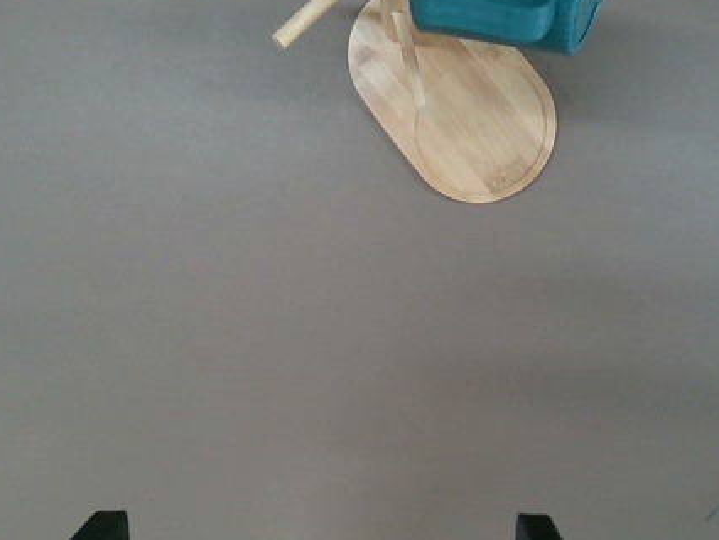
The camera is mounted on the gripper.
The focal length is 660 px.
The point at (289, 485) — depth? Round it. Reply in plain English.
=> The range from the camera to the point at (289, 485) is 27 inches.
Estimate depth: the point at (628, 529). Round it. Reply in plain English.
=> In this image, the depth of the point at (628, 529) is roughly 26 inches.
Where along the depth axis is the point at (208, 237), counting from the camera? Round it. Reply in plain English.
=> By my estimate, the point at (208, 237) is 25 inches from the camera.
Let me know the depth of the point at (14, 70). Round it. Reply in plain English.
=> The point at (14, 70) appears at a camera distance of 25 inches.
